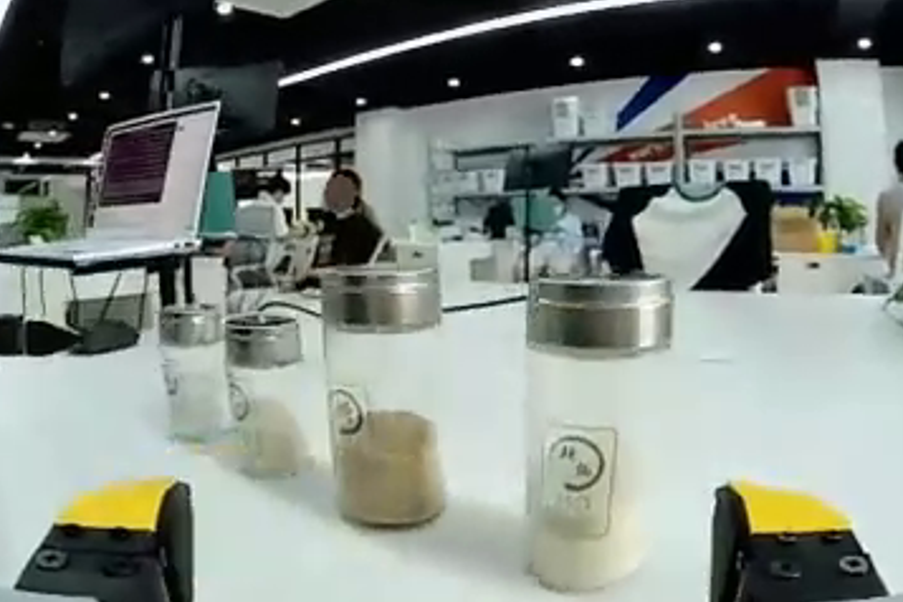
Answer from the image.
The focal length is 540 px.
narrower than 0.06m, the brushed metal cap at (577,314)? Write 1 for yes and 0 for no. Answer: 1
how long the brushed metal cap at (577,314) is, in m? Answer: 0.048
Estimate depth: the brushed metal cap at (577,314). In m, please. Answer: 0.166
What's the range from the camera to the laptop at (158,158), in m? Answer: 0.845
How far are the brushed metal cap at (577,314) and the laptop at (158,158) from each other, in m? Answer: 0.906
